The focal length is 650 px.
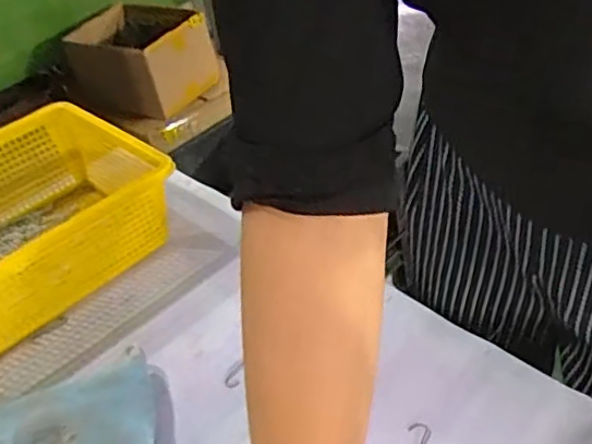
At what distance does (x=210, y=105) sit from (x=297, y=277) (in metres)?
1.60

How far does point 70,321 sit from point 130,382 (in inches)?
5.43

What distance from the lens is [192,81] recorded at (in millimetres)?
1833

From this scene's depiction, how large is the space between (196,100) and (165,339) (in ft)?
4.29

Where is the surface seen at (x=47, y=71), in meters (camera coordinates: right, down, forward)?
(-0.694, -0.422, 1.971)

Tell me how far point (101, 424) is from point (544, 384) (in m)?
0.36

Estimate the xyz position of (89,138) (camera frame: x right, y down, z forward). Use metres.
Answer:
(-0.245, -0.099, 0.830)

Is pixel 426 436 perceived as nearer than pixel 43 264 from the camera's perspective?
Yes

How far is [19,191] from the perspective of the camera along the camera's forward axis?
80.5 cm

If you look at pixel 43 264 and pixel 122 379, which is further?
pixel 43 264

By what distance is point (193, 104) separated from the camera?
183.9 cm

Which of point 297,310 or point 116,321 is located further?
point 116,321

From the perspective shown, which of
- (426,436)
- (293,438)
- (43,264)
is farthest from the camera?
(43,264)

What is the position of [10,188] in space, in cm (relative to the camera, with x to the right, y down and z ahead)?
(-32.6, -3.7, 80.1)

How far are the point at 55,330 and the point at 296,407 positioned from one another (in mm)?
419

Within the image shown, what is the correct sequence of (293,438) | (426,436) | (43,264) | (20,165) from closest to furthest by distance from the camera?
(293,438), (426,436), (43,264), (20,165)

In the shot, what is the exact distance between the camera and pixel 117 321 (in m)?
0.66

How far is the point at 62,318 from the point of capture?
677mm

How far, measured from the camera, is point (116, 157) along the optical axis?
850mm

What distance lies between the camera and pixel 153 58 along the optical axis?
5.675 feet

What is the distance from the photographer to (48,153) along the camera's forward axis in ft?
2.67

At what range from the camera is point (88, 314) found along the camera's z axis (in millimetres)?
674

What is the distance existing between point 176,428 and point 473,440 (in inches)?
9.63
